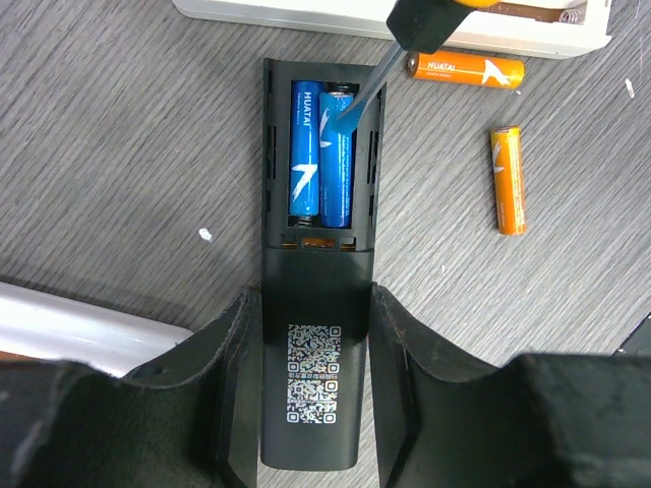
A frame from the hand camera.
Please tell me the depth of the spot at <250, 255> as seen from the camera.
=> 5.9 in
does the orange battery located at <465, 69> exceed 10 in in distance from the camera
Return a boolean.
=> False
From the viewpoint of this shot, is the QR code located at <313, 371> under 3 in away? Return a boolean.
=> False
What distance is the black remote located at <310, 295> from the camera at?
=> 5.4 in
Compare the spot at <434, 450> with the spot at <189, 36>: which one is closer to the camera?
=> The spot at <434, 450>
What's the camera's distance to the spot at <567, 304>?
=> 7.4 in
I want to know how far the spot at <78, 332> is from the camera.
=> 4.9 in
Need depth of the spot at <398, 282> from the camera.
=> 6.5 in
